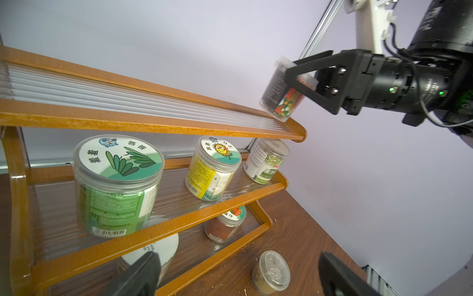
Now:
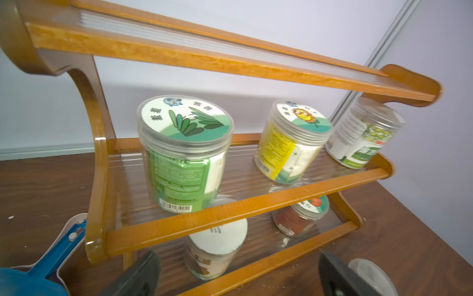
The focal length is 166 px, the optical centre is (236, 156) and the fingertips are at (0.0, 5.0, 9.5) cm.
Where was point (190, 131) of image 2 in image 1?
[127, 171]
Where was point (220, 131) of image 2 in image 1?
[153, 168]
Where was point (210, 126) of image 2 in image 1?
[144, 165]
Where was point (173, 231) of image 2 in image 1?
[107, 254]
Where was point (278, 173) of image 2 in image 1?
[204, 193]
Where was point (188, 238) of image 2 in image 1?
[120, 258]
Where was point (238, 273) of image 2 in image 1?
[171, 285]
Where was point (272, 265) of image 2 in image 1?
[202, 270]
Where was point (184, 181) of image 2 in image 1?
[120, 210]
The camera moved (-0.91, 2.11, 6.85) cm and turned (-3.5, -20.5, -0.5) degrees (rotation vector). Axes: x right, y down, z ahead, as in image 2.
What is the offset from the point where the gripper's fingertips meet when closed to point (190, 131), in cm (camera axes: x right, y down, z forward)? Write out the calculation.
Match in image 1: (127, 171)
Lens distortion: small, but non-square pixels can throw off triangulation
Depth by eye ≈ 14.2 cm
Right of the camera = (x - centre x) × depth / focal length = (190 - 236) × 14.2 / 166 = -3.9 cm
Down from the camera = (y - centre y) × depth / focal length = (131 - 156) × 14.2 / 166 = -2.1 cm
From the fingertips = (right, down, depth) - fingertips = (-3.9, -2.1, 14.2) - (0.0, 5.0, 9.5) = (-3.9, -7.1, 4.7) cm
Between the fingers? no
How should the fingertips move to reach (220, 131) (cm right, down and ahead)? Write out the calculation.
Match in image 1: (153, 168)
Lens distortion: small, but non-square pixels can throw off triangulation
Depth by eye ≈ 15.2 cm
Right of the camera = (x - centre x) × depth / focal length = (220 - 236) × 15.2 / 166 = -1.5 cm
Down from the camera = (y - centre y) × depth / focal length = (131 - 156) × 15.2 / 166 = -2.3 cm
From the fingertips = (right, down, depth) - fingertips = (-1.5, -2.3, 15.2) - (0.0, 5.0, 9.5) = (-1.5, -7.3, 5.7) cm
Between the fingers? no
